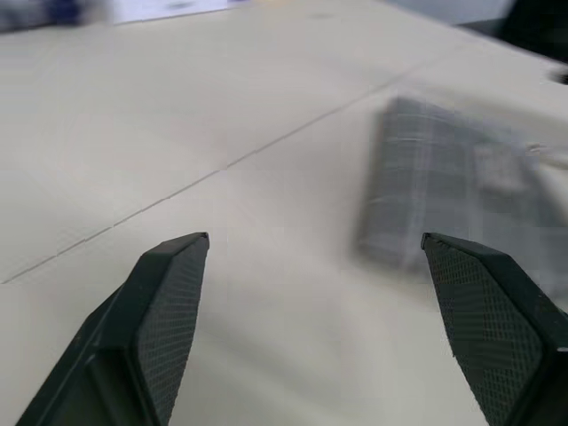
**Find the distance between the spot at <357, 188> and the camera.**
Maybe 9.7 in.

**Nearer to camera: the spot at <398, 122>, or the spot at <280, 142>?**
The spot at <280, 142> is closer to the camera.

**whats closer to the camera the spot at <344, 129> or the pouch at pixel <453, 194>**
Should be the pouch at pixel <453, 194>.

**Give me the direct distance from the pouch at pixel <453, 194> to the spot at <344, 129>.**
Estimated: 4.2 in.

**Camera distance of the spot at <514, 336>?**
About 2.5 in from the camera.

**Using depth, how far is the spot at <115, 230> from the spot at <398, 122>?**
Around 10.1 in.

